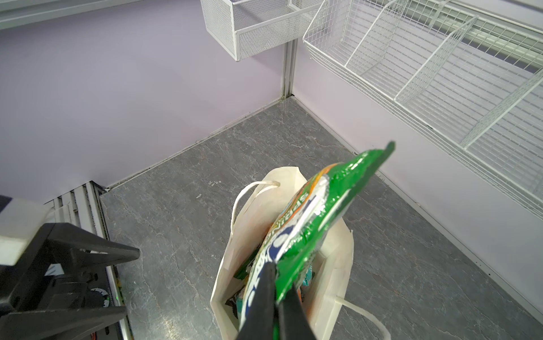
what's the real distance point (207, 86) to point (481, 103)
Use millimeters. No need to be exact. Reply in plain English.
They're about 652 mm apart.
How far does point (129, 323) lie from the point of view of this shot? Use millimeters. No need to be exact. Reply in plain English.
Estimated at 399 mm.
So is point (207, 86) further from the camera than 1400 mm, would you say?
Nope.
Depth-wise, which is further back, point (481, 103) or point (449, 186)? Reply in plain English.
Point (449, 186) is the farther one.
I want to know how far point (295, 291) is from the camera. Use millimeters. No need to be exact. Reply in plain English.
Roughly 74 mm from the viewpoint.
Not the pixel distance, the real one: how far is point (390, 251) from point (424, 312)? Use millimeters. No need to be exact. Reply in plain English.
They're about 122 mm apart.
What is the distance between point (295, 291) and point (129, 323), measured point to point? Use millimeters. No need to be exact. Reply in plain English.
That's roughly 524 mm.
